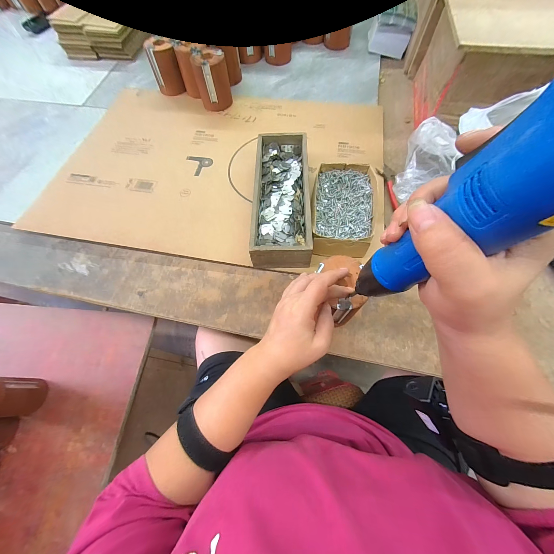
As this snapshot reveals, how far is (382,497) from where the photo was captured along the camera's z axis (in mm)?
166

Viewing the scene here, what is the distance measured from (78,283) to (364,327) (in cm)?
51.7

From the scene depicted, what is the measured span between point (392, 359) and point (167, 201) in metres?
0.517

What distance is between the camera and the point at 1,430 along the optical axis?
1.684 feet

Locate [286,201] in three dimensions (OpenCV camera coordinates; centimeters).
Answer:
(1.7, -14.7, 45.7)

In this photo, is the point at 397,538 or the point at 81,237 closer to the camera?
the point at 397,538

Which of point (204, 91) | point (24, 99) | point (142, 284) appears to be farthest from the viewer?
point (24, 99)

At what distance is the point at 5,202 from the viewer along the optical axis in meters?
0.508

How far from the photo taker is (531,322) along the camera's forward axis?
1.236 ft

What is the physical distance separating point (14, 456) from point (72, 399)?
0.146m

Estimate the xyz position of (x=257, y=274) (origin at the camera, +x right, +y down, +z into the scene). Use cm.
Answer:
(-3.6, -0.5, 43.6)

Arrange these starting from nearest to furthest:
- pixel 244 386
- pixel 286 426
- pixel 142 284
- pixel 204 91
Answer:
1. pixel 244 386
2. pixel 286 426
3. pixel 142 284
4. pixel 204 91

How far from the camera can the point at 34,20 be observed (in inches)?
31.74

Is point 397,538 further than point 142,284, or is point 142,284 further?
point 142,284

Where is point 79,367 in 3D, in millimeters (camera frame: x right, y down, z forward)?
(-494, 228, 592)

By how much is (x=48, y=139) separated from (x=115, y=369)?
0.598 metres

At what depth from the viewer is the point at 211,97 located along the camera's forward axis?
58.6 centimetres

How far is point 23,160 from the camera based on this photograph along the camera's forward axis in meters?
0.553

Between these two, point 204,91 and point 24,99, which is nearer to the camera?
point 204,91

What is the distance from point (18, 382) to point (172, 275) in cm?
44.7

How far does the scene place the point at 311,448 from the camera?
0.741 feet

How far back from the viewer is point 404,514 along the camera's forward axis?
0.154 meters

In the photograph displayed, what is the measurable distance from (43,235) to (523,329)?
2.884 ft
